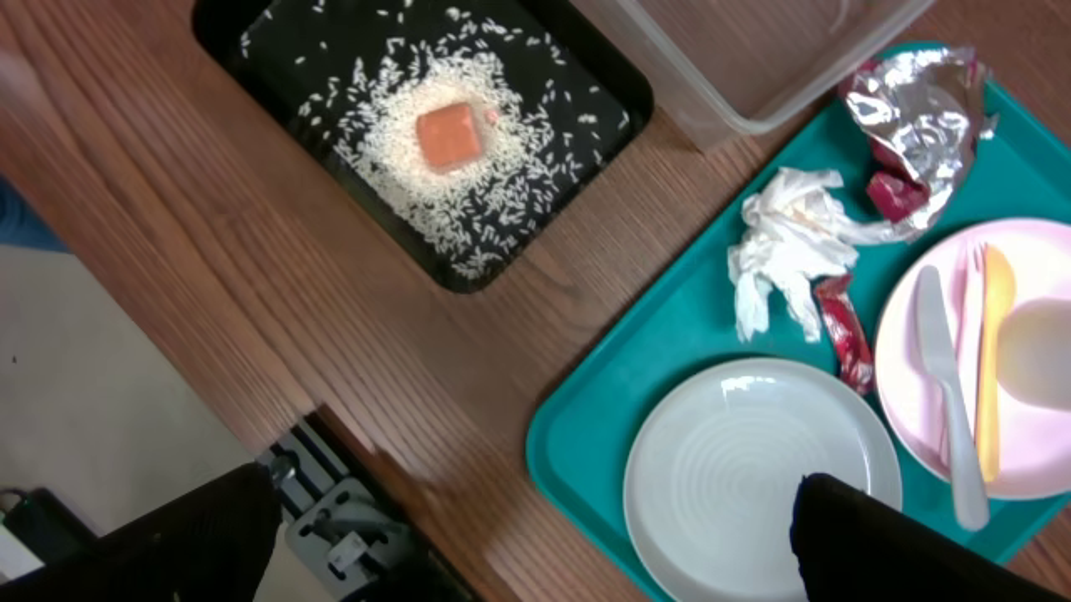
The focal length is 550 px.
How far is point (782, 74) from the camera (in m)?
0.38
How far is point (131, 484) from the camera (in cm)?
124.7
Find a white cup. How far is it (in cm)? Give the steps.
Location: (1043, 355)
Endpoints: (1034, 300), (1034, 405)
Apparent size = 405 - 300 = 105 px
Actual size ≈ 7.2 cm
Distance = focal length · actual size / apparent size = 550 · 7.2 / 105 = 37.7 cm
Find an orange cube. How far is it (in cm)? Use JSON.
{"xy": [447, 136], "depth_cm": 35.9}
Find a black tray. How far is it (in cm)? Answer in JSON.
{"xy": [286, 67], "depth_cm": 38.7}
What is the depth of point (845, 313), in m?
0.36
